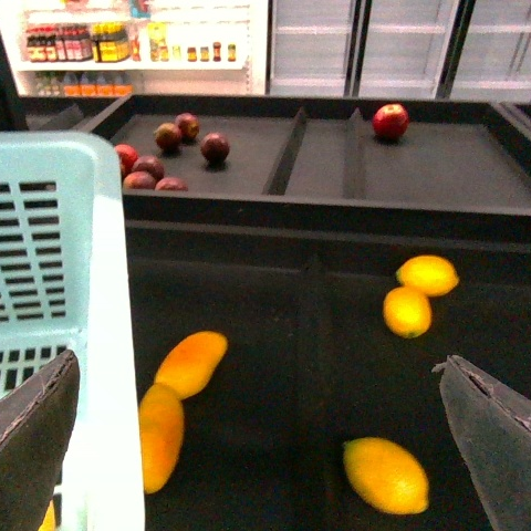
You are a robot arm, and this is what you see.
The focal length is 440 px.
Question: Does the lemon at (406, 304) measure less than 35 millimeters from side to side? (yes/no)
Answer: no

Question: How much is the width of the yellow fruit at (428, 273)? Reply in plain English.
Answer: Around 86 millimeters across.

